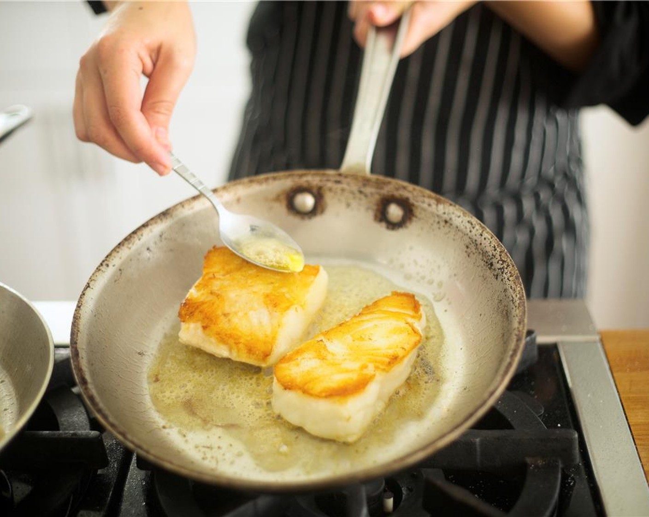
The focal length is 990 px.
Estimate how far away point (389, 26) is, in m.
0.677
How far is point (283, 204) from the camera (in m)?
0.685
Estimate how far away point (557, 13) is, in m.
0.744
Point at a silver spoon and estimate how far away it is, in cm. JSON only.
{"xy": [248, 232], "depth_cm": 64.8}
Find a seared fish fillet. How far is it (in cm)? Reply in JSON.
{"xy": [350, 369], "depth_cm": 53.7}
